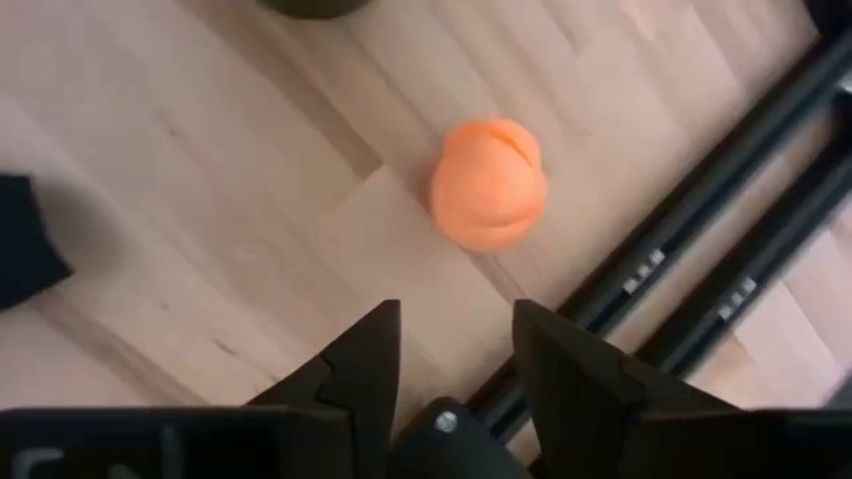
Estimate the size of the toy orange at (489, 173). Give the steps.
Actual size ~ 5.3 cm
Edges: (489, 120), (489, 250)
Size in pixels = 250 - 120 = 130 px
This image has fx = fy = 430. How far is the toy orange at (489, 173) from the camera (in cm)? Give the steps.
Depth = focal length * actual size / size in pixels = 430 * 5.3 / 130 = 17.5 cm
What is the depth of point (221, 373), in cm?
18.3
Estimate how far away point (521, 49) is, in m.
0.209
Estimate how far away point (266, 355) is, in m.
0.187
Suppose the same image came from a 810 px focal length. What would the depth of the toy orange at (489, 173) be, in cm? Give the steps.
Depth = focal length * actual size / size in pixels = 810 * 5.3 / 130 = 33.0 cm
